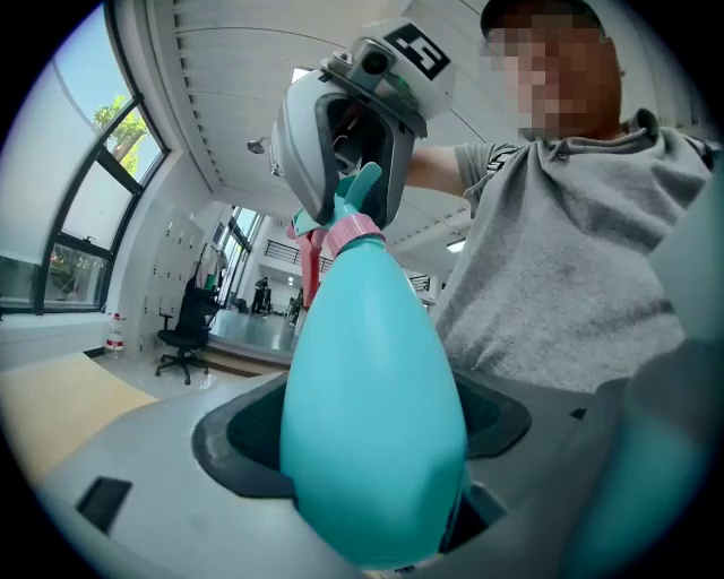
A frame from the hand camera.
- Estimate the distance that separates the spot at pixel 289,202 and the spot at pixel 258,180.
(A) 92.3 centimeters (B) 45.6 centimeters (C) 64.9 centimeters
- C
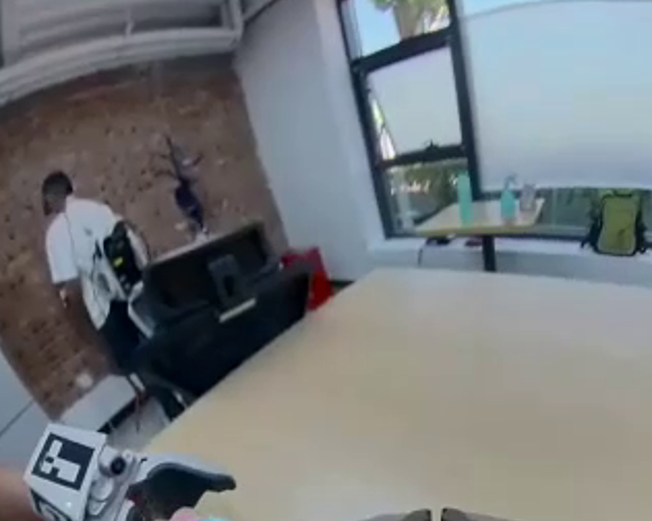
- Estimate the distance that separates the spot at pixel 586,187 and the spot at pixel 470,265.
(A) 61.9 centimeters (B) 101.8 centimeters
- B
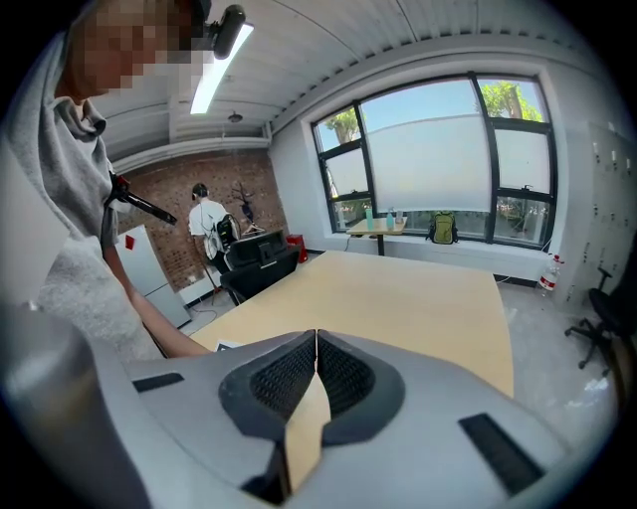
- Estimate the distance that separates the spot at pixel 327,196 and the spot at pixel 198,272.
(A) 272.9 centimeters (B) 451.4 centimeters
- A
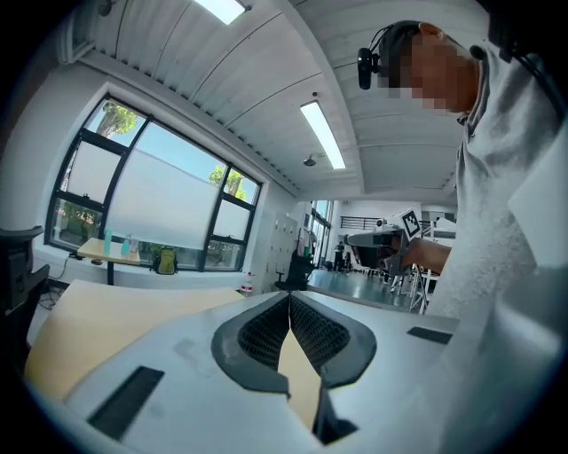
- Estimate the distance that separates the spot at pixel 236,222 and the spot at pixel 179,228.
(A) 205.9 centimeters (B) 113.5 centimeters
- B
